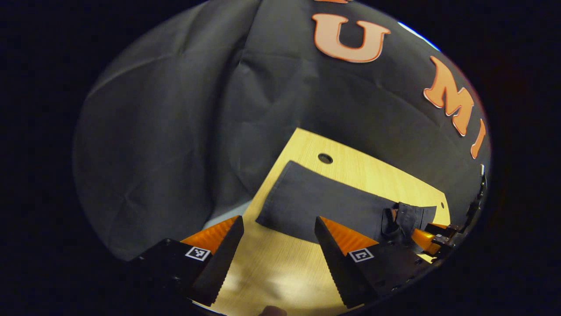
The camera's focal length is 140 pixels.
The 3D distance between the point at (237, 174) and the point at (211, 253) comes to 63.0 cm.
The point at (340, 232) appears at a camera distance of 10.3 cm.
Between the point at (237, 174) and the point at (237, 222), the nearer to the camera turns out to be the point at (237, 222).
The estimated depth of the point at (327, 255) from the camera is 8.9 cm.
Looking at the point at (351, 101) and the point at (211, 253), the camera sits closer to the point at (211, 253).
